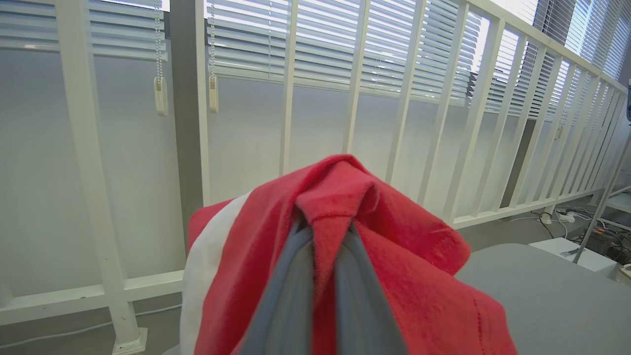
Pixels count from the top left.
**Is the spot at pixel <560, 215> nearer to the camera than the spot at pixel <60, 158>, or the other way round?**
the spot at pixel <60, 158>

**Camera distance of the spot at pixel <61, 87>? (in centimeters) Roughly is fine. Don't use digits.**
forty centimetres

**Does the spot at pixel <117, 320> sit beyond the 120 centimetres mark from the camera? (yes/no)**
no

**What is the distance between the camera and the spot at pixel <147, 260>? (in centimeters) Roughly is fine. Don't use digits.**
sixty-two centimetres

